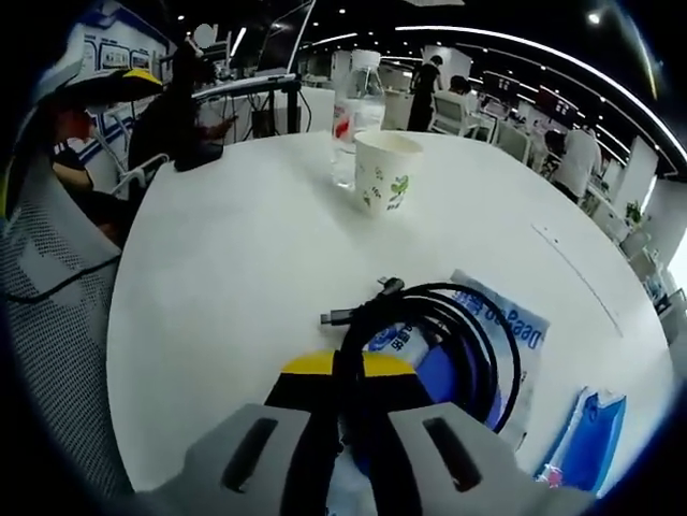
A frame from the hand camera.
1. I want to know how far the spot at pixel (245, 297) is from the camera. No need to be exact.
roughly 155 mm
2. Of the spot at pixel (355, 267) and the spot at pixel (447, 103), which lies nearer to the camera?
the spot at pixel (355, 267)
3. Along the viewing direction, how far away is the spot at pixel (436, 352)? No need to be exact.
roughly 132 mm
4. How far away does the spot at pixel (521, 303) sit from the point where this was shot? No need to be exact.
roughly 175 mm
5. Estimate how far from the lens the spot at pixel (408, 140) is. No need to be exact.
roughly 220 mm
6. Roughly how far is the spot at pixel (447, 103) from the spot at pixel (521, 303) in the actual scene? No need to be exact.
roughly 2840 mm
